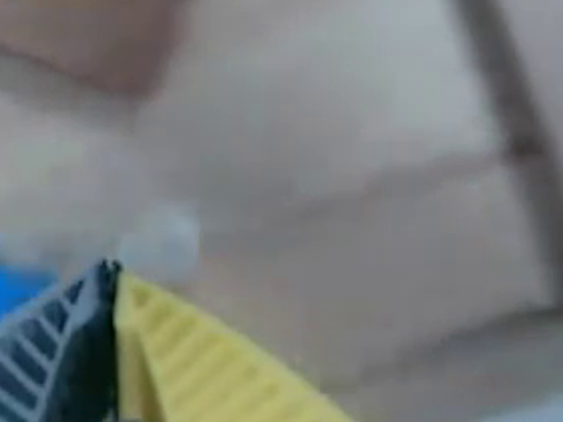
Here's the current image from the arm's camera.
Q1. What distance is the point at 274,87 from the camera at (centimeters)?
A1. Roughly 13.6cm.

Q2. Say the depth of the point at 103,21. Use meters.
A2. Roughly 0.133m.

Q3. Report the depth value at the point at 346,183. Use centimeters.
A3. Roughly 13.7cm.

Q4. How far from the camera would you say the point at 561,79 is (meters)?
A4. Roughly 0.131m.

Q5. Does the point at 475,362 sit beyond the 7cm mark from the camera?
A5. Yep.

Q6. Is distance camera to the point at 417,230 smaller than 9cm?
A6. Nope.

